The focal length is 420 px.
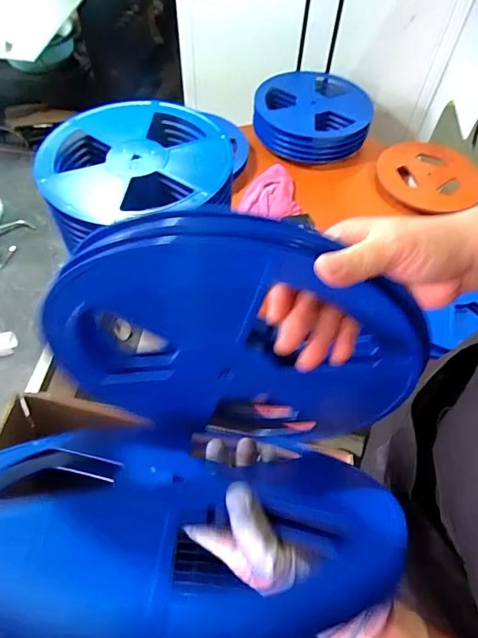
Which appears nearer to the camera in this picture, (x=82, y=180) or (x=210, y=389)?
(x=210, y=389)

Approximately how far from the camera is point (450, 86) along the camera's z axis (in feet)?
3.670

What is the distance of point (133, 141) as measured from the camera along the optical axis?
73.1 centimetres

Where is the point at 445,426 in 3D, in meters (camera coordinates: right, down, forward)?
(0.146, 0.076, 0.301)

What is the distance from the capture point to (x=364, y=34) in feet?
3.798

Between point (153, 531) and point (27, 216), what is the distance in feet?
3.341

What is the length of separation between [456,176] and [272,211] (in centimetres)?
48.2

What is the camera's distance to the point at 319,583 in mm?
222

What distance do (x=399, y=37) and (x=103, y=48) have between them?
3.758ft

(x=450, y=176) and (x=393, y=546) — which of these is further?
(x=450, y=176)

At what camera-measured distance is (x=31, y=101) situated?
193.2 cm

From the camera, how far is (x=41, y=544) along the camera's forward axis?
9.53 inches

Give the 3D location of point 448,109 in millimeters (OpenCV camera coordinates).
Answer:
(577, -579, 1170)

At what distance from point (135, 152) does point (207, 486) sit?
1.933ft

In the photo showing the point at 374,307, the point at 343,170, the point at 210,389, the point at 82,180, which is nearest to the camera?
the point at 374,307

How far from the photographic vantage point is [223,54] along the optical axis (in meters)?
1.349

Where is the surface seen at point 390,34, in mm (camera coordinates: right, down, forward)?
(412, -774, 1153)

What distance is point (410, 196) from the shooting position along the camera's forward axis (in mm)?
1067

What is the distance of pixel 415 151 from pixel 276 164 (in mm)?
373

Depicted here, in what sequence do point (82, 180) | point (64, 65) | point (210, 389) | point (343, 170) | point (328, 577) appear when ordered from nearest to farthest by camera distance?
point (328, 577)
point (210, 389)
point (82, 180)
point (343, 170)
point (64, 65)

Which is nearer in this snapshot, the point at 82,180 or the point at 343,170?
the point at 82,180

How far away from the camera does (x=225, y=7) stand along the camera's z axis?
117.9 cm

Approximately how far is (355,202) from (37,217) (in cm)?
82.3
